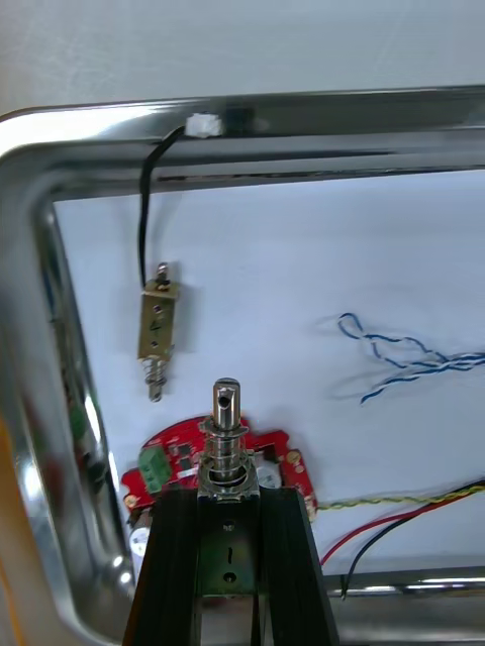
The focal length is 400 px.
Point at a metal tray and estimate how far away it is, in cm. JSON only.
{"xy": [303, 108], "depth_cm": 11.7}
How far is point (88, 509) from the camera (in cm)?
19.3
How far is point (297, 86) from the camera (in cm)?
14.2
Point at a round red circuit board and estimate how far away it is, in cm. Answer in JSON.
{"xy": [167, 465], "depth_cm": 18.7}
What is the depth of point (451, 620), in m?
0.204
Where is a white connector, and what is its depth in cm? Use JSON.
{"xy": [205, 125], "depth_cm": 11.9}
